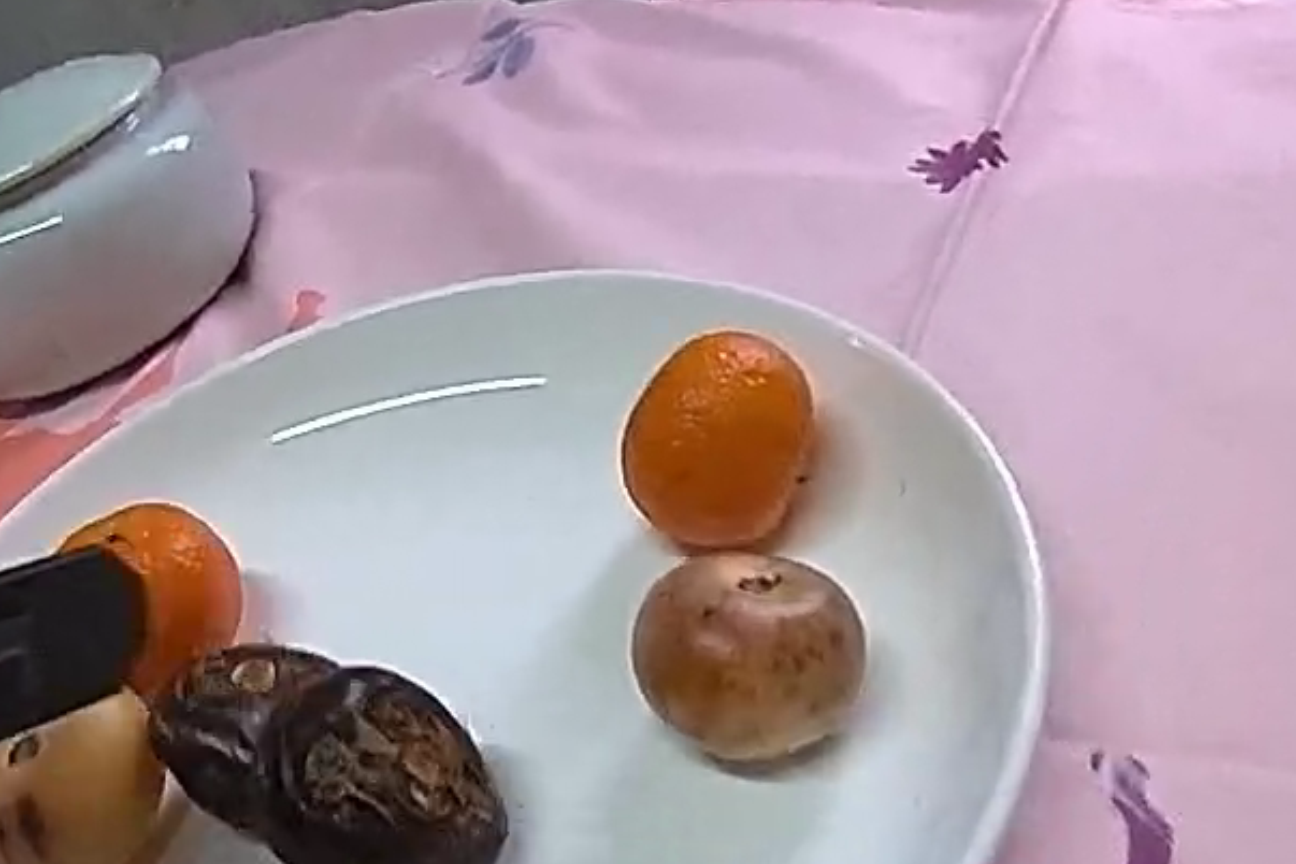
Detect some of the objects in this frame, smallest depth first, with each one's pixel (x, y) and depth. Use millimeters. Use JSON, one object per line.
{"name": "brown round mushroom", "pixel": [751, 658], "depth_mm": 224}
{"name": "dark dried mushroom", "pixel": [211, 731], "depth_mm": 234}

